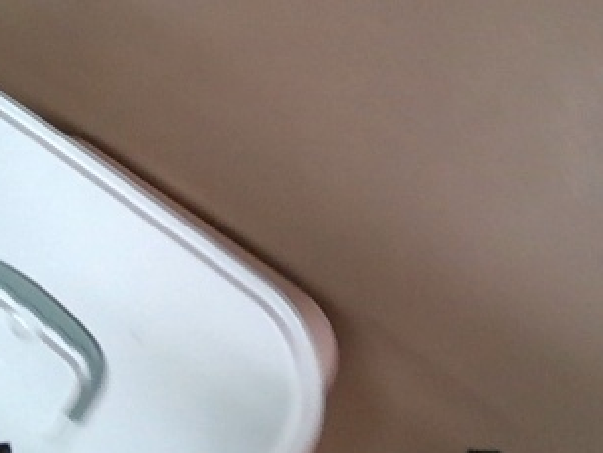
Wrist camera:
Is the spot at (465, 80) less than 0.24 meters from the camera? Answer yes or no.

no

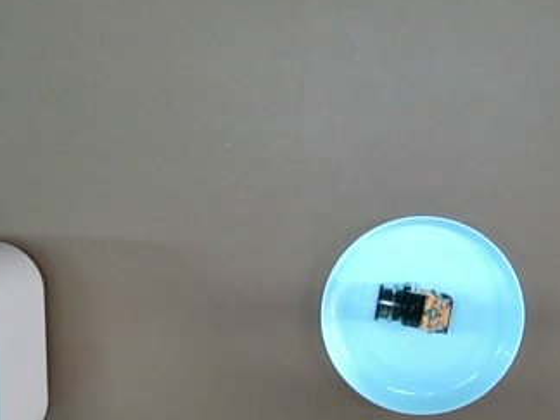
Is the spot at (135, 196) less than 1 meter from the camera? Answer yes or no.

yes

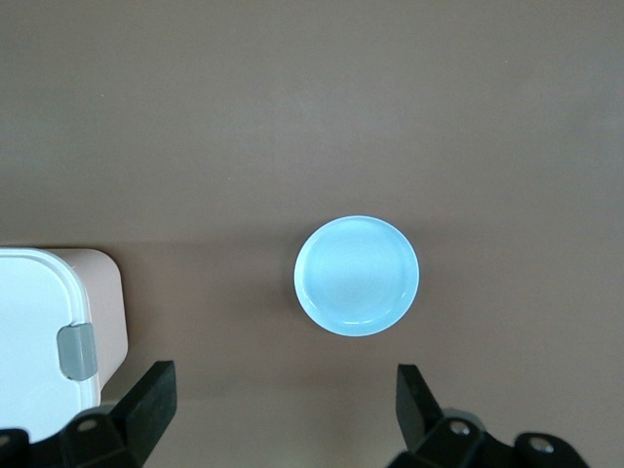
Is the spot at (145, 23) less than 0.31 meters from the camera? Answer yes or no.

no

